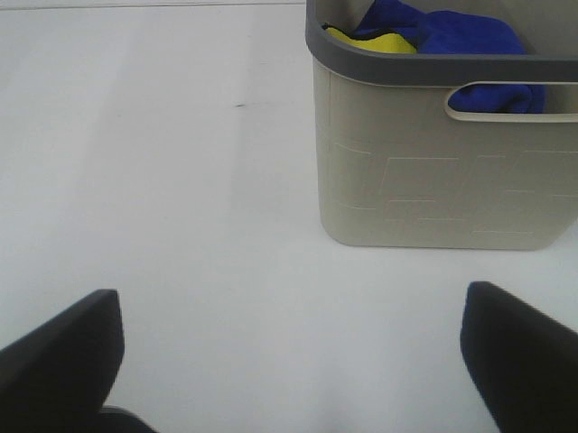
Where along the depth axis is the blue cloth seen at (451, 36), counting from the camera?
452 mm
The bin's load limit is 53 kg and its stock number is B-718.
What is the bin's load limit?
The bin's load limit is 53 kg.
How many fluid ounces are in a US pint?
16 fluid ounces
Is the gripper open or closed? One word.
Open
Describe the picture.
A beige plastic bin with a grey rim holds blue and yellow fabric on a white surface, with dark gripper fingers at the lower edges.
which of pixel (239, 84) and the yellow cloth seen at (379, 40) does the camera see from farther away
pixel (239, 84)
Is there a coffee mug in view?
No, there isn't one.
